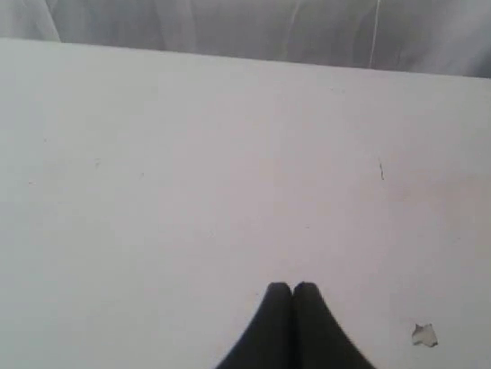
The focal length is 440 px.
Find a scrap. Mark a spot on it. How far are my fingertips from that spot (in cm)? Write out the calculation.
Where the fingertips would meet: at (293, 314), depth ≈ 12.0 cm
Scrap: at (424, 336), depth ≈ 36.7 cm
Forward = object depth − fingertip depth = 36.7 − 12.0 = 24.7 cm
Right of the fingertips ≈ 11.2 cm
Down from the fingertips ≈ 8.3 cm
Total distance = √(forward² + right² + down²) = √(24.7² + 11.2² + 8.3²) = 28.4 cm
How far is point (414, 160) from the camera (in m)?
0.55
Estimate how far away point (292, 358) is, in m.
0.09
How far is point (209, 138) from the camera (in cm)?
55.6
